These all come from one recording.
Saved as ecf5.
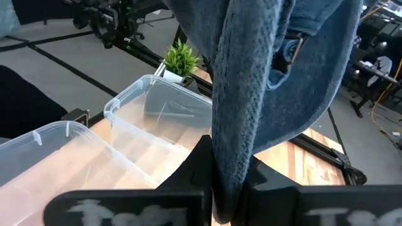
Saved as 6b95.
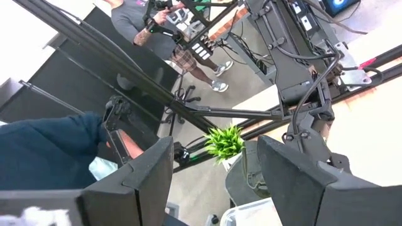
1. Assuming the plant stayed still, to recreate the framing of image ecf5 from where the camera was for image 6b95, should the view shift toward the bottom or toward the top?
toward the bottom
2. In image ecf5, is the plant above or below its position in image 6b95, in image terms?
above
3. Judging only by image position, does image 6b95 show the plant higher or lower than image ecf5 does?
lower
